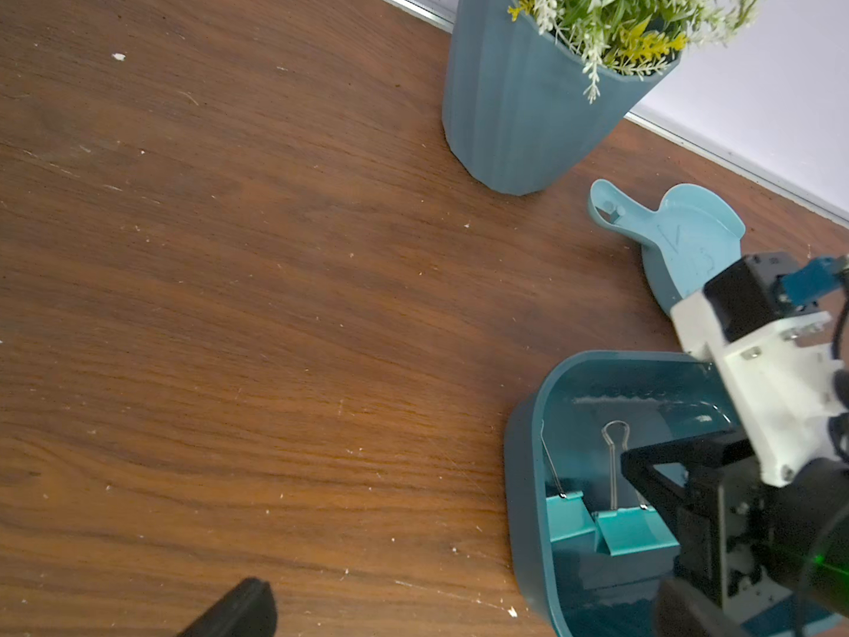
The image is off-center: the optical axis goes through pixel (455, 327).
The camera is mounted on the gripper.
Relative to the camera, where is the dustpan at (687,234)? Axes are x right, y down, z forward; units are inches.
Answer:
(8.7, -4.2, 15.0)
